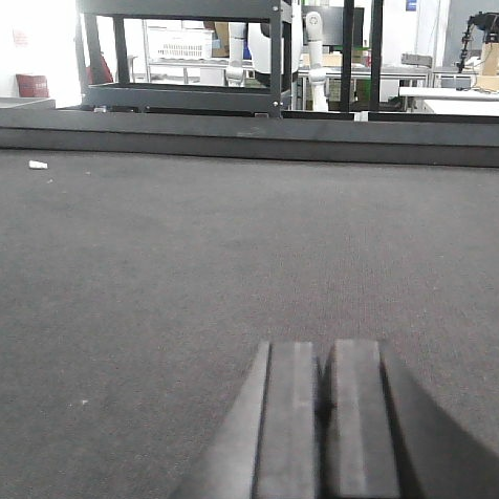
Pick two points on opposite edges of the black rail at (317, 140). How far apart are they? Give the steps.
Physical size ~ 7.6 cm
Edge pixels: (316, 161), (318, 121)
Apparent size = sqrt((318 - 316)**2 + (161 - 121)**2) = 40 px
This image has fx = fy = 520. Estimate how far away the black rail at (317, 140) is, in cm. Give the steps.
Distance from the camera = focal length * physical size / apparent size = 520 * 7.6 / 40 = 98.8 cm
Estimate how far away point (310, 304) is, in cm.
47.1
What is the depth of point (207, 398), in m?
0.344
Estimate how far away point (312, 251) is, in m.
0.592
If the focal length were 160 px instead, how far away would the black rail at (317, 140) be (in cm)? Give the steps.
Distance from the camera = focal length * physical size / apparent size = 160 * 7.6 / 40 = 30.4 cm
